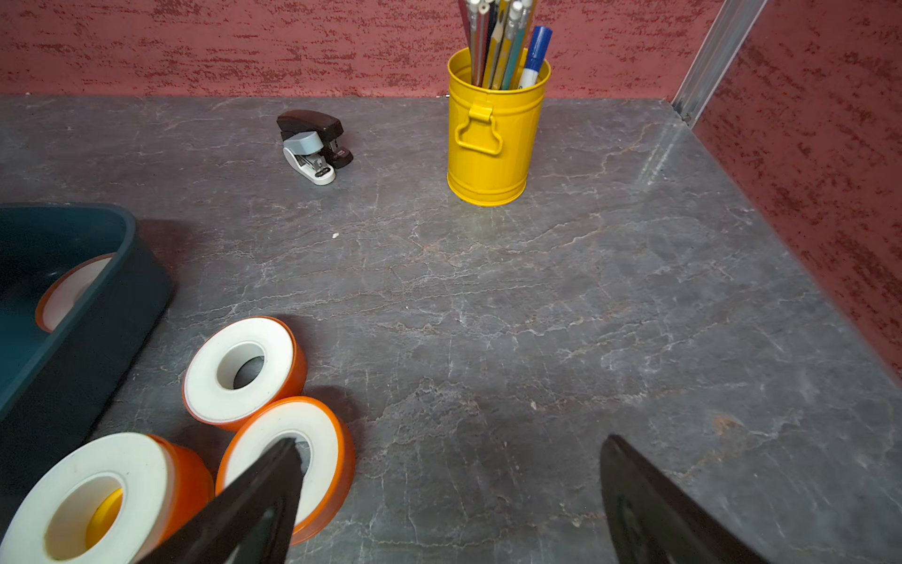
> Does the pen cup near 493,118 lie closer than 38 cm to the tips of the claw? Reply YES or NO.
YES
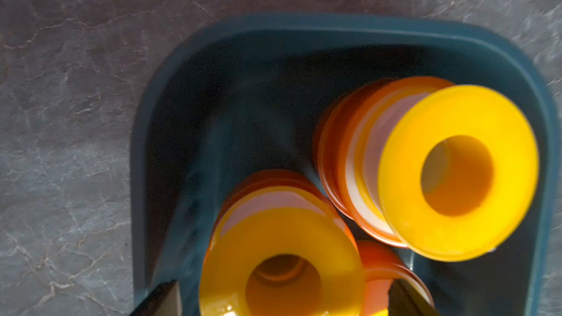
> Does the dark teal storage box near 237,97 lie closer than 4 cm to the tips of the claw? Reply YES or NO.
NO
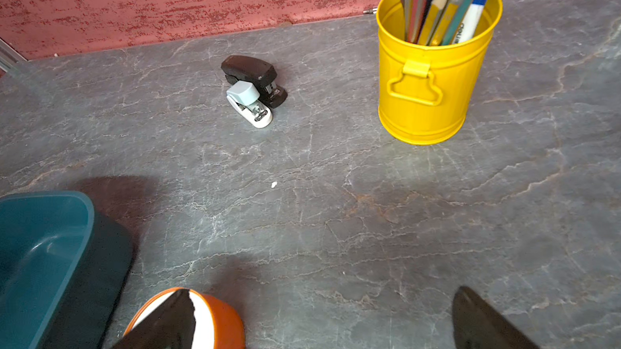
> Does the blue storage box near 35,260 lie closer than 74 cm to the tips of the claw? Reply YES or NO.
YES
